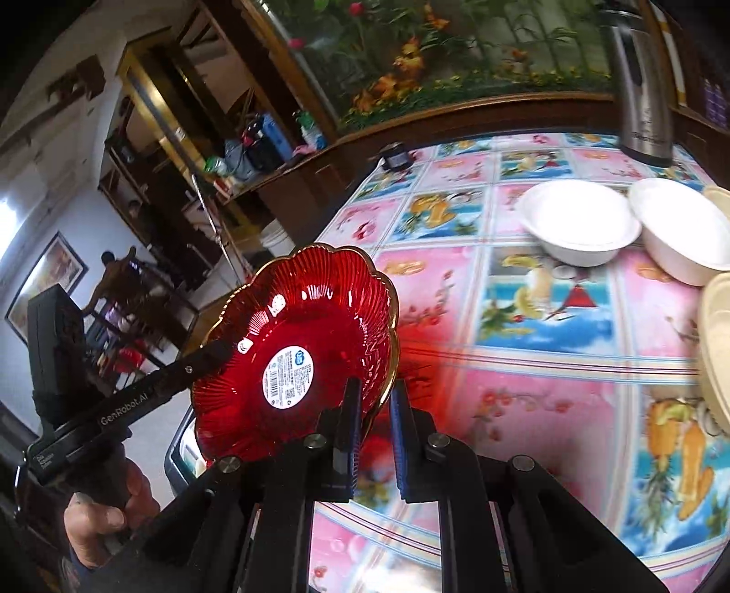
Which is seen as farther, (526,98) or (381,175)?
(526,98)

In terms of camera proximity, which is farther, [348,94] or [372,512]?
[348,94]

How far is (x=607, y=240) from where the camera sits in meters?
0.217

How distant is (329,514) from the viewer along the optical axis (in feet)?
0.566

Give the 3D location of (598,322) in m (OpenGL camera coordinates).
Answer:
(0.188, -0.007, -0.178)

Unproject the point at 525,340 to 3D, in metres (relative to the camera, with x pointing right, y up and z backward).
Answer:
(0.124, -0.022, -0.204)

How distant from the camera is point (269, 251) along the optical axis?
212.7 centimetres

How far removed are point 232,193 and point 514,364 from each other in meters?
2.078

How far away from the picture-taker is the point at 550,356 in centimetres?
18.5

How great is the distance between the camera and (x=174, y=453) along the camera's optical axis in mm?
280

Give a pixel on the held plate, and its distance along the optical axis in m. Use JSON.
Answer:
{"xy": [297, 346], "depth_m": 0.198}

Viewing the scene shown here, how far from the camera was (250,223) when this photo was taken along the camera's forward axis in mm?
1977

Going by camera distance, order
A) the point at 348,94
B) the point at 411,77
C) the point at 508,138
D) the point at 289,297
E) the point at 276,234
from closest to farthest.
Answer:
the point at 289,297 → the point at 508,138 → the point at 411,77 → the point at 348,94 → the point at 276,234

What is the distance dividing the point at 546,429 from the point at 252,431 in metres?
0.203

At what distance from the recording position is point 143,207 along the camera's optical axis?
2.285 m

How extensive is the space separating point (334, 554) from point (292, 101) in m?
1.872

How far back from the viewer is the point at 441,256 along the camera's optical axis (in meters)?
0.313

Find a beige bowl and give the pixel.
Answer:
(716, 346)

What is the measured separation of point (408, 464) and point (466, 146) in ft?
2.050
